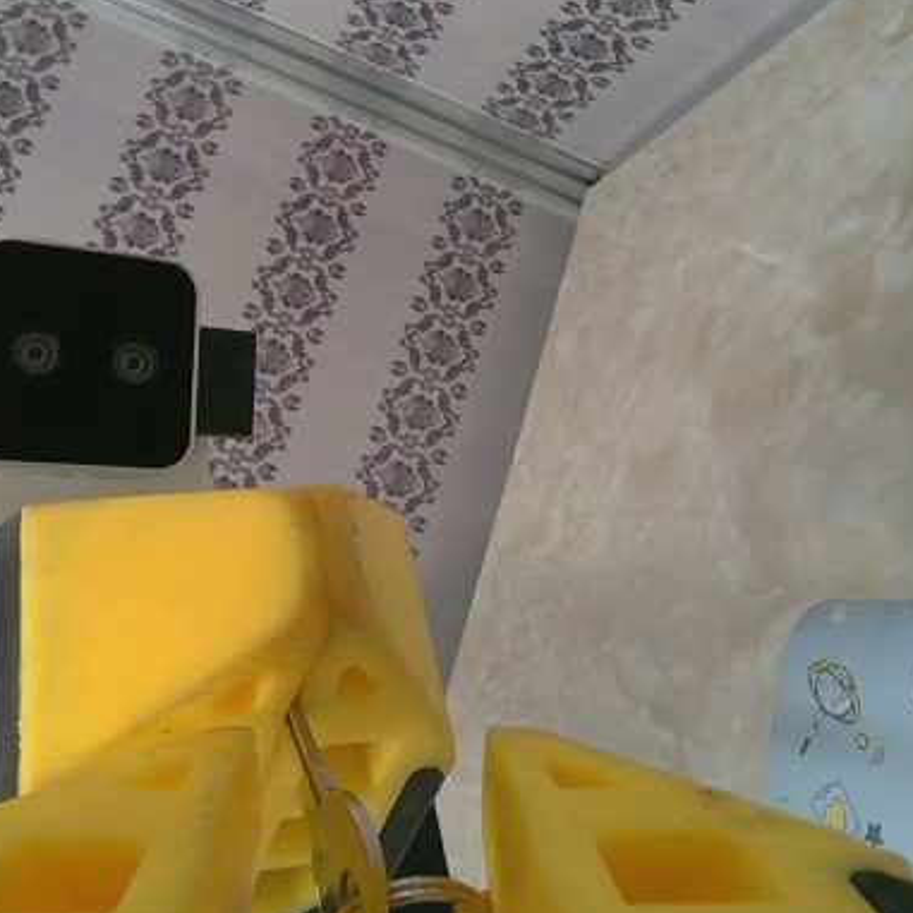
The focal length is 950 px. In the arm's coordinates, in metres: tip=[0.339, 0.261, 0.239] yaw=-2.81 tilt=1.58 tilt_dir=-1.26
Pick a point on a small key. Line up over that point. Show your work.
Small key: pixel (319, 775)
Going straight down, the gripper lands at: (373, 773)
Offset right in the image ≈ -0.007 m
Offset up in the image ≈ 0.005 m
Image right, in the arm's axes = (cos(yaw), sin(yaw)) = (cos(-2.81), sin(-2.81)) = (-0.946, -0.326)
Image up, in the arm's axes = (-sin(yaw), cos(yaw)) = (0.326, -0.946)
Move = offset right · image right + offset up · image up = -0.007 · (-0.946, -0.326) + 0.005 · (0.326, -0.946) = (0.008, -0.002) m
Target = tip + move = (0.339, 0.261) + (0.008, -0.002) = (0.347, 0.259) m
Distance to move = √(0.008² + (-0.002)²) = 0.008 m
Lined up already (within 0.02 m)? 0.008 < 0.02, so yes
